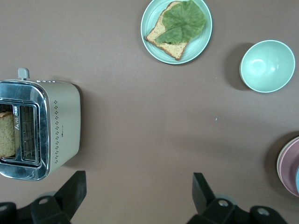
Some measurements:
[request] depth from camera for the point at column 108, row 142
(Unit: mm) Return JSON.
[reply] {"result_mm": 604}
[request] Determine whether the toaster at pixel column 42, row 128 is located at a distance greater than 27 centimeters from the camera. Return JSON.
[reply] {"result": true}
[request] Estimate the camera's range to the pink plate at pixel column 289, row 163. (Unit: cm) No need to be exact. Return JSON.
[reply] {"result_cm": 52}
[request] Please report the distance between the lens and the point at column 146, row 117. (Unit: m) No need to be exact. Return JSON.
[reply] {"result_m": 0.58}
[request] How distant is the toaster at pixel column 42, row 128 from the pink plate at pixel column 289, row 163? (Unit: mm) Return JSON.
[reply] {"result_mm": 675}
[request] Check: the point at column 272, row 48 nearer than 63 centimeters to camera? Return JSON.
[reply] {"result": true}
